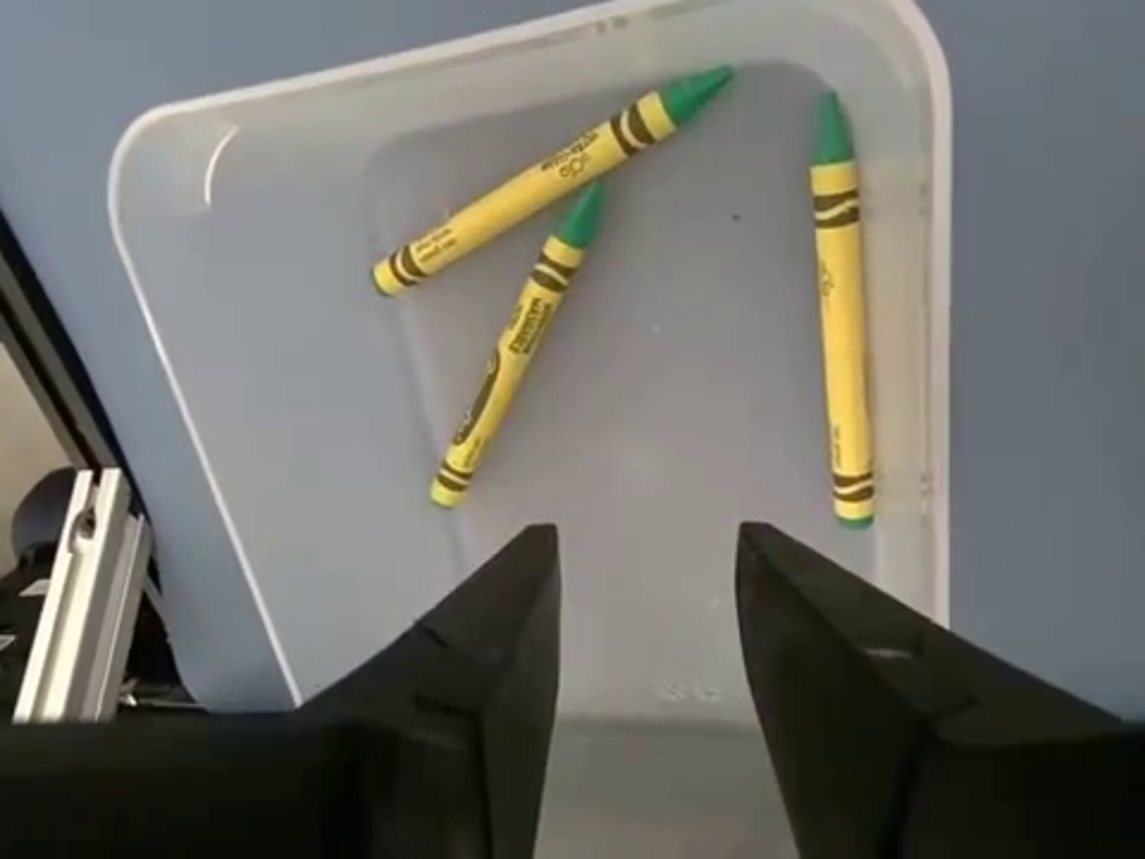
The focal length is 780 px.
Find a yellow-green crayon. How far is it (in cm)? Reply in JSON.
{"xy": [659, 115], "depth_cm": 15.0}
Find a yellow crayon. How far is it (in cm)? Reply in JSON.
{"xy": [833, 168], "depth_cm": 14.4}
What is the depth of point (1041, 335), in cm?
15.6
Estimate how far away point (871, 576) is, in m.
0.188
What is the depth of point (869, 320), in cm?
16.2
